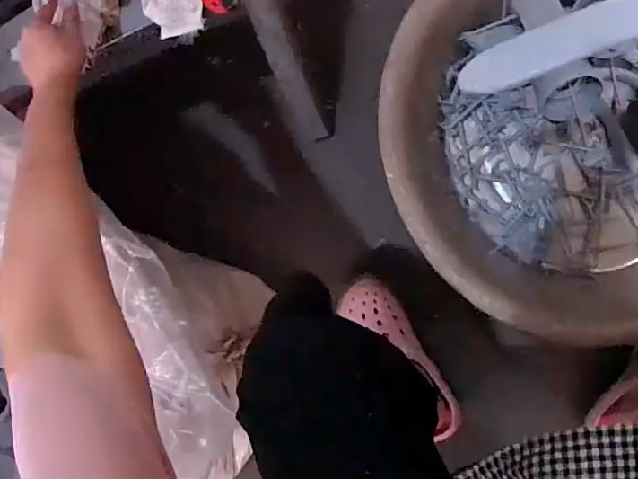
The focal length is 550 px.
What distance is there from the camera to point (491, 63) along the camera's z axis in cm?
25.6

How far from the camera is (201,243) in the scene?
91.6 centimetres

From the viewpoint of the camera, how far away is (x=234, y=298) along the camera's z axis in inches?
30.84

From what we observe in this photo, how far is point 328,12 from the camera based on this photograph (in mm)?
809

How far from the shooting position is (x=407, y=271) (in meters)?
0.817

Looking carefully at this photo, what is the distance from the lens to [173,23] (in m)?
0.523

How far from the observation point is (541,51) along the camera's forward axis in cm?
23.8

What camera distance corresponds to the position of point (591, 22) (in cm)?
22.2
